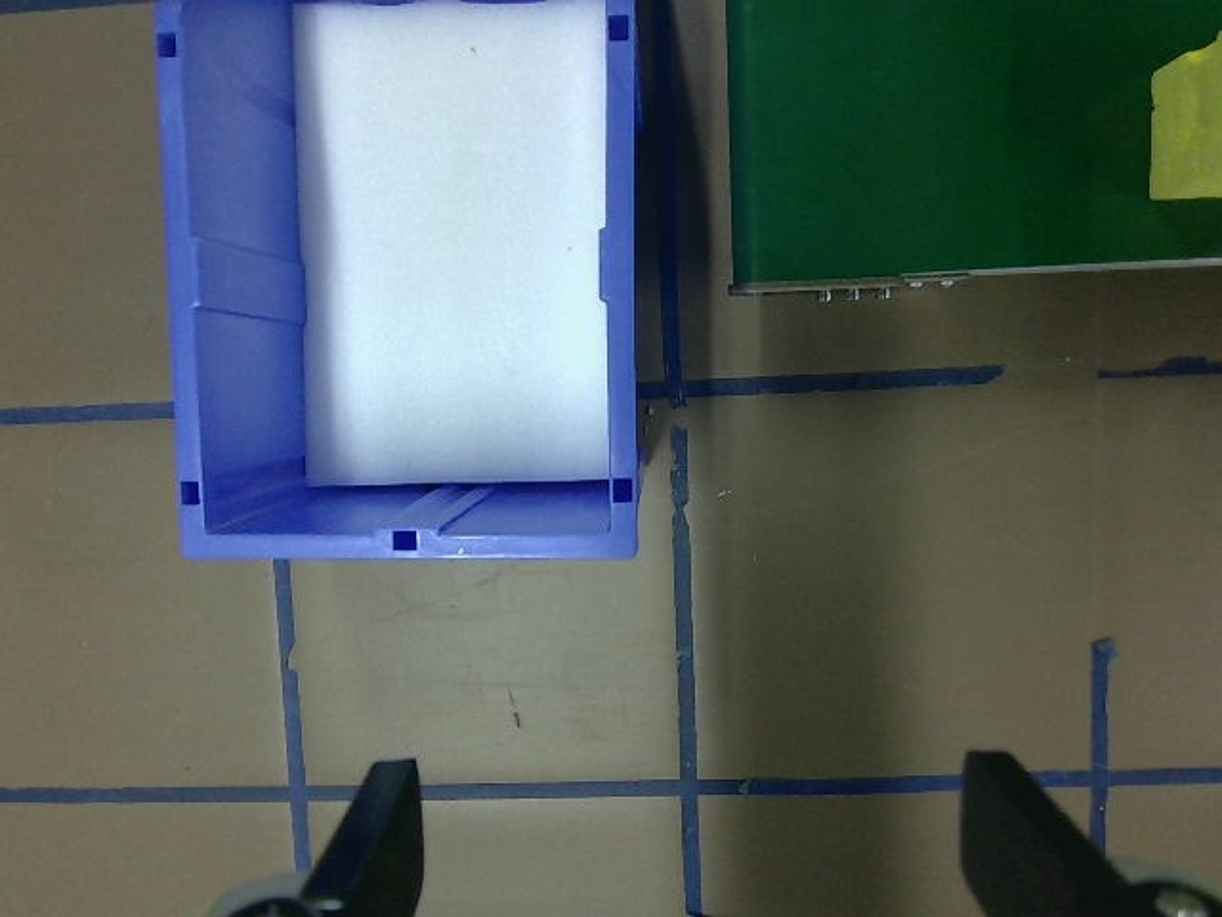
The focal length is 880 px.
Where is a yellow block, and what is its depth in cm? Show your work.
Location: (1186, 151)
Edge pixels: (1185, 54), (1185, 197)
Size in pixels = 197 - 54 = 143 px
Actual size: about 6.2 cm
Distance = focal length * actual size / size in pixels = 880 * 6.2 / 143 = 38.2 cm
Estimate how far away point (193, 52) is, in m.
0.392
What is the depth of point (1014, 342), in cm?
49.4
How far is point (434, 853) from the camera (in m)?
0.549
